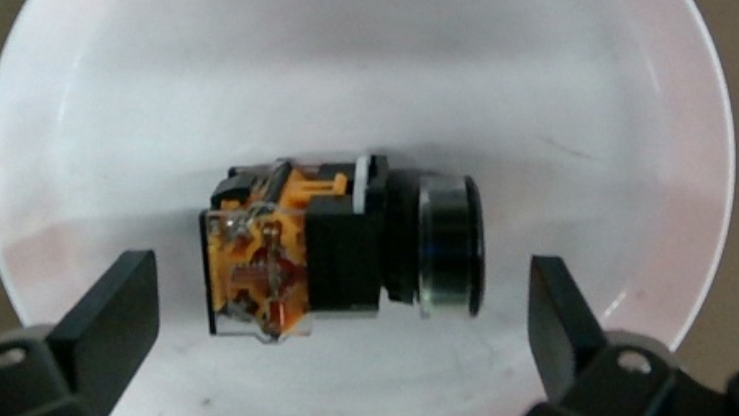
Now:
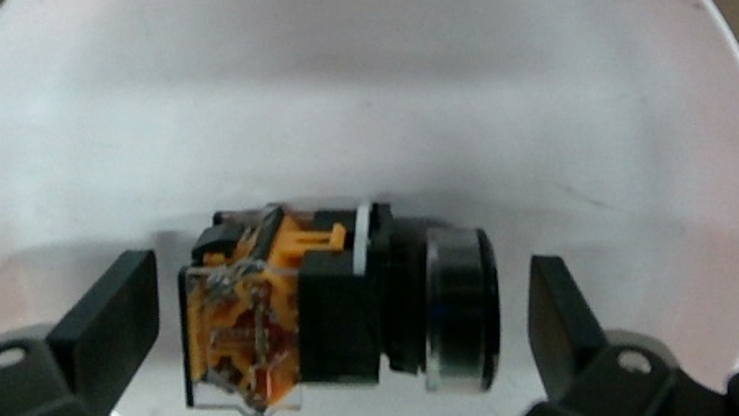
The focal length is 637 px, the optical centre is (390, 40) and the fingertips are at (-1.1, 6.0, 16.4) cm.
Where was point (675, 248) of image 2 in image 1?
[647, 197]
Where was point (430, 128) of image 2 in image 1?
[423, 90]
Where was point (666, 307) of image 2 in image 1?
[638, 250]
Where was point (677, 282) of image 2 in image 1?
[648, 228]
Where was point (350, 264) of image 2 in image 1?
[351, 206]
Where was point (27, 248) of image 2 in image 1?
[65, 201]
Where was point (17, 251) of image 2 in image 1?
[57, 204]
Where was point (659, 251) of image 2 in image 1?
[632, 199]
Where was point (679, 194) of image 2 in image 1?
[650, 149]
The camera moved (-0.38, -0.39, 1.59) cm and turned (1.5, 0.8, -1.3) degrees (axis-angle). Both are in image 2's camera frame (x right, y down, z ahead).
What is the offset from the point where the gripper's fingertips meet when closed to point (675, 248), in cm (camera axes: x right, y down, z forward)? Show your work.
Same point in image 1: (647, 197)
Lens distortion: small
With the camera's turn undone = (647, 197) rotated by (-1.5, -0.8, 1.3) degrees = (635, 220)
Parallax in x = 635 - 675 = -40 px
Pixels from centre = 635 - 390 = 245 px
Depth = (focal length * move right - pixels from centre * move ahead) / parallax = (637 * (-0.38) - 245 * 1.59) / (-40) = (-242.06 - 389.55) / (-40) = -631.61 / (-40) = 15.8 cm
Right of the camera = (x - centre x) * depth / focal length = (675 - 390) * 15.8 / 637 = 7.1 cm
Down from the camera = (y - centre y) * depth / focal length = (248 - 40) * 15.8 / 637 = 5.2 cm
Offset = (right, down, depth) - fingertips = (7.1, 5.2, 15.8) - (-1.1, 6.0, 16.4) = (8.2, -0.8, -0.6) cm
Would the fingertips close on that exact spot? no
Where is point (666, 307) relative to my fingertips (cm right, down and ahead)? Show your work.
Same point in image 1: (638, 250)
Lens distortion: small
With the camera's turn undone = (638, 250) rotated by (-1.5, -0.8, 1.3) degrees = (625, 273)
Parallax in x = 625 - 666 = -41 px
Pixels from centre = 625 - 390 = 235 px
Depth = (focal length * move right - pixels from centre * move ahead) / parallax = (637 * (-0.38) - 235 * 1.59) / (-41) = (-242.06 - 373.65) / (-41) = -615.71 / (-41) = 15.0 cm
Right of the camera: about 6.6 cm
Down from the camera: about 6.4 cm
Offset = (right, down, depth) - fingertips = (6.6, 6.4, 15.0) - (-1.1, 6.0, 16.4) = (7.7, 0.4, -1.4) cm
Would the fingertips close on that exact spot? no
